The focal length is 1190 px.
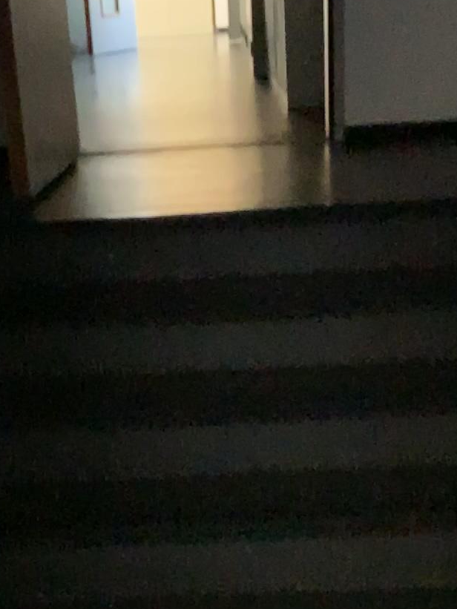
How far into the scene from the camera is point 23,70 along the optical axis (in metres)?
3.84

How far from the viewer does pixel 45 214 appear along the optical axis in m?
3.52

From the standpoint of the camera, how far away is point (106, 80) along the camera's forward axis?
440 centimetres

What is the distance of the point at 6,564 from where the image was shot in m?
2.52

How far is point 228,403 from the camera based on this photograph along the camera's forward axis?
2.80 m

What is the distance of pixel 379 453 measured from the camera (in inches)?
106

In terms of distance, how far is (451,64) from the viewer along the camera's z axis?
426 centimetres

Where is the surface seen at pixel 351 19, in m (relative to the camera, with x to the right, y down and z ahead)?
(0.42, -0.96, 4.23)

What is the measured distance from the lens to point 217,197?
347 centimetres

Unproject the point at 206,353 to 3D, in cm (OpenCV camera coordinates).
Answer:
(-5, 12, 290)

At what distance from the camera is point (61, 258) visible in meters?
3.16

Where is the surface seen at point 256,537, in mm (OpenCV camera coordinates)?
(62, 502, 2549)
